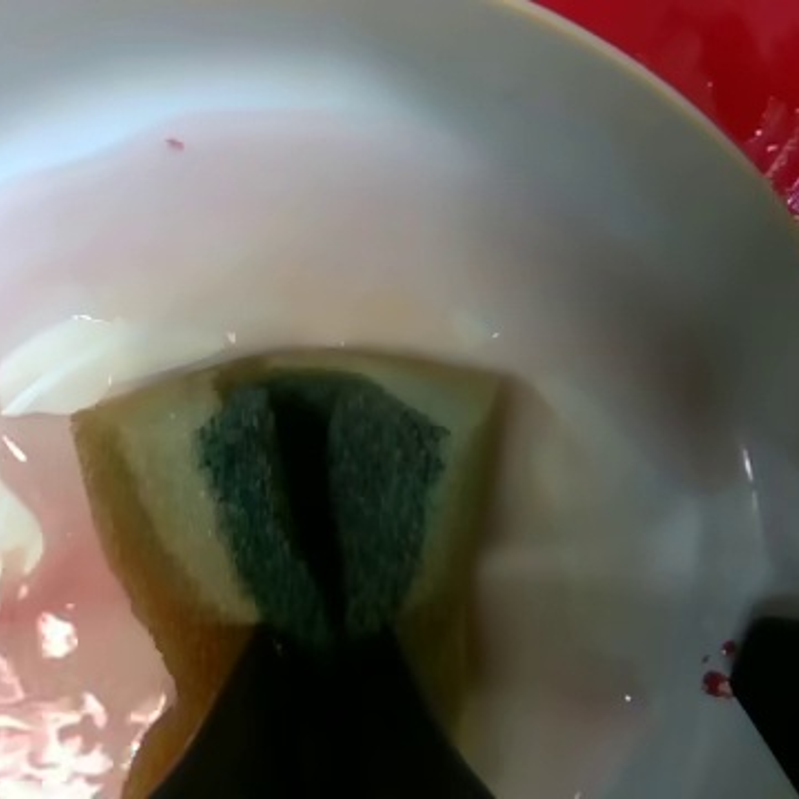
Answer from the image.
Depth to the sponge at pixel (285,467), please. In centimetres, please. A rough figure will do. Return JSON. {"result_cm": 10}
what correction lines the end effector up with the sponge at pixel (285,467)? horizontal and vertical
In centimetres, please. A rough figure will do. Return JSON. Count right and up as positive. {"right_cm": -1, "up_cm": 2}
